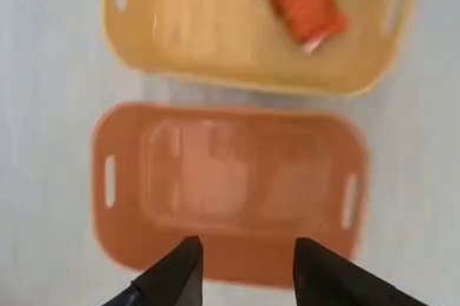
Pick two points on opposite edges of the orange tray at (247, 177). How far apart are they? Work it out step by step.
True size: about 15.7 cm
Edges: (93, 187), (363, 205)
Size in the image = sqrt((363 - 93)^2 + (205 - 187)^2) = 271 px
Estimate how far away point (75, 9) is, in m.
0.265
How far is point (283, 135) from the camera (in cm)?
25.4
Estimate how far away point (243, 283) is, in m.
0.225
